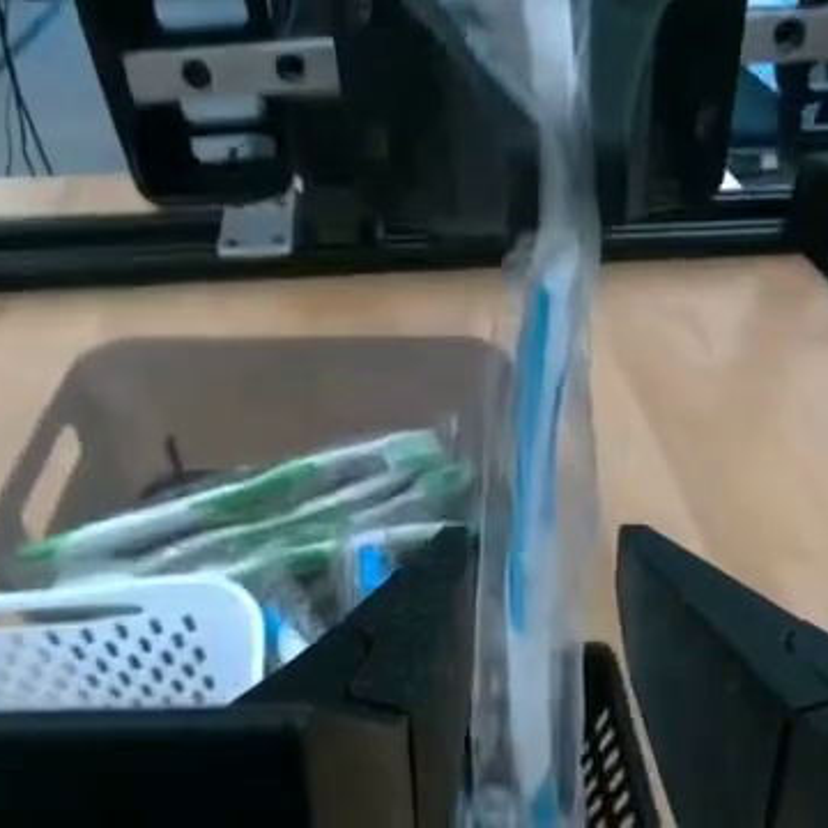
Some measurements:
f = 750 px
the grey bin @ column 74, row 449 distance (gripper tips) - 27.8 cm.
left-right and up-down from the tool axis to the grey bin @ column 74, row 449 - Left 18.2 cm / down 6.6 cm.
